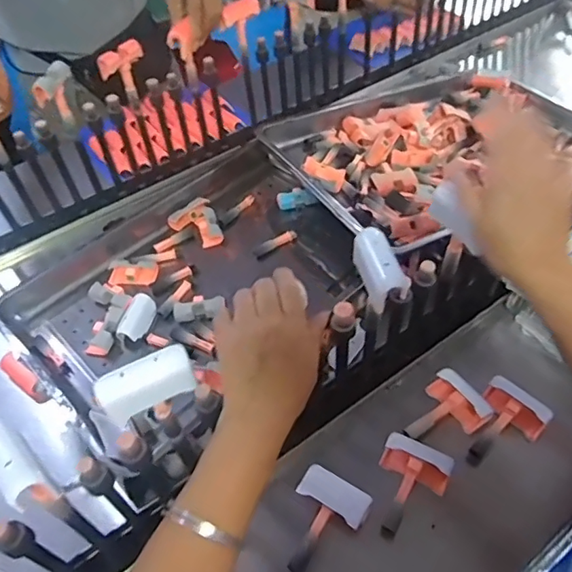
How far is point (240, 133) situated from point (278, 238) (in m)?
0.316

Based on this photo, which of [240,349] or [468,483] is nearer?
[240,349]

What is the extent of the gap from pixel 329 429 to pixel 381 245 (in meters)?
0.269

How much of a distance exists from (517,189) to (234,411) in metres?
0.279

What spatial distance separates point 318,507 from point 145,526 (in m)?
0.191

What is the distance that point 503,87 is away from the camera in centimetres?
107.5

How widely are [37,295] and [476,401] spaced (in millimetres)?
671

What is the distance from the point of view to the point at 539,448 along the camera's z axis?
65.9cm

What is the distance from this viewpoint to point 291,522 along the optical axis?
0.557 m

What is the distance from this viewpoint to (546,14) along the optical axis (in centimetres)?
136.7

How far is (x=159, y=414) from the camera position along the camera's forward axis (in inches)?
17.96

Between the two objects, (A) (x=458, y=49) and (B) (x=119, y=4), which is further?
(A) (x=458, y=49)

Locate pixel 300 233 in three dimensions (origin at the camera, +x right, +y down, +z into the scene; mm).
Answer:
(26, -94, 923)

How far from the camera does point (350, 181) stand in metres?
0.869

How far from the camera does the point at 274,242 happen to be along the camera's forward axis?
0.864 m

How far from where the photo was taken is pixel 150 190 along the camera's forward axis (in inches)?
38.73

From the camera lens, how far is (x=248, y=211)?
3.098 ft

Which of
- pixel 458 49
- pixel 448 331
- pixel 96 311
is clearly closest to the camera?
pixel 448 331

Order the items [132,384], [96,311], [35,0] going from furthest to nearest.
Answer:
[35,0] > [96,311] > [132,384]

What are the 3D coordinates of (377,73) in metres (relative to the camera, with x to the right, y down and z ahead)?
(0.214, -0.496, 1.206)

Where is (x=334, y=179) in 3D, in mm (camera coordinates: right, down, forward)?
(80, -174, 844)

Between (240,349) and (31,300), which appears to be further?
(31,300)

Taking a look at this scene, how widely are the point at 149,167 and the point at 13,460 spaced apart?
72.5 cm
